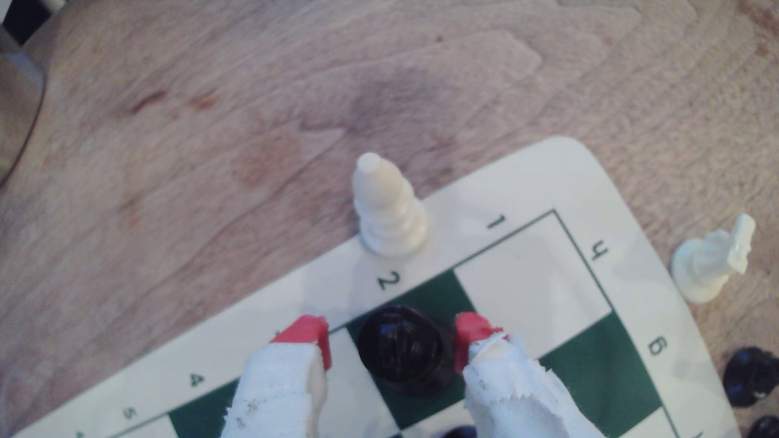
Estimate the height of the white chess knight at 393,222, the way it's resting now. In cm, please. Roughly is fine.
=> 4
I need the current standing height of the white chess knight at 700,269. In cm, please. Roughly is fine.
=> 4
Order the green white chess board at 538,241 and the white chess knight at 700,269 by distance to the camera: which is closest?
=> white chess knight
